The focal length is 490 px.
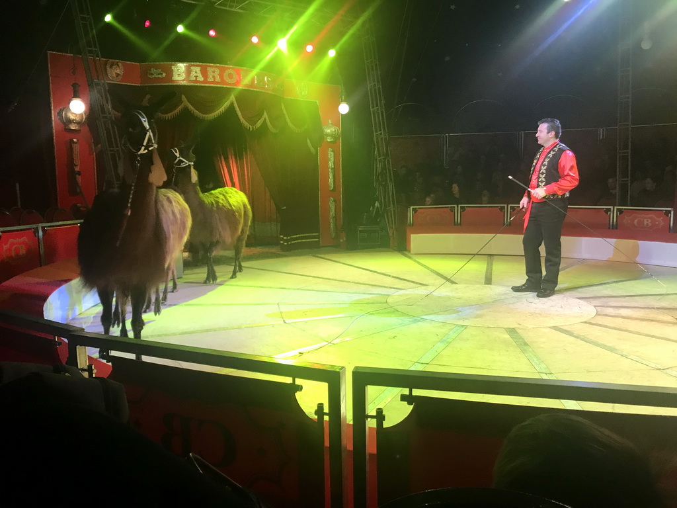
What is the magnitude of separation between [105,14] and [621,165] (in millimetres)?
10910

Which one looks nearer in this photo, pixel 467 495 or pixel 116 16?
pixel 467 495

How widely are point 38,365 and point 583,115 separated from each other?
16.3 meters

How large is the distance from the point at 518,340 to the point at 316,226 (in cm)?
775

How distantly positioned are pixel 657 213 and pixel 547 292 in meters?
4.72

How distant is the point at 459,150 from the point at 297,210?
6.41 meters

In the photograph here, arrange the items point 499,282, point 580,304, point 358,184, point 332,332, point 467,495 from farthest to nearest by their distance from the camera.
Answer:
1. point 358,184
2. point 499,282
3. point 580,304
4. point 332,332
5. point 467,495

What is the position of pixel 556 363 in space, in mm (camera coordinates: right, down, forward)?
(1727, 868, 3900)

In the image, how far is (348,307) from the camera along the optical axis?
5.86m

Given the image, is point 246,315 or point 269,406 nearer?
point 269,406

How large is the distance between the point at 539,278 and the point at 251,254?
6.52m

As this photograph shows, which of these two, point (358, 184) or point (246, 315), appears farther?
point (358, 184)

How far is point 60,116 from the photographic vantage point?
350 inches

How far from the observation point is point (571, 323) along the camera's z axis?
16.4ft

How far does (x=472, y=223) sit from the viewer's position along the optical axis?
1111 centimetres

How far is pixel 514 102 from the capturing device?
1555cm

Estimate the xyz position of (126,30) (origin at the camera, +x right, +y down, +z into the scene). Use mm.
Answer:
(-4142, -4362, 9617)

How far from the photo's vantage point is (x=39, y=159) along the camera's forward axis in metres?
9.05

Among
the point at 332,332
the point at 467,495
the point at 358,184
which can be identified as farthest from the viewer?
the point at 358,184

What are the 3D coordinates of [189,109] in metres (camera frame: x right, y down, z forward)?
(-2.89, -2.80, 9.53)

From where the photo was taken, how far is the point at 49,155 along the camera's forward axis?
8.99 m

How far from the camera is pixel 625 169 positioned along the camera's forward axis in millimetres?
12016

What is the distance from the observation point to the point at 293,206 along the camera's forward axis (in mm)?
11289
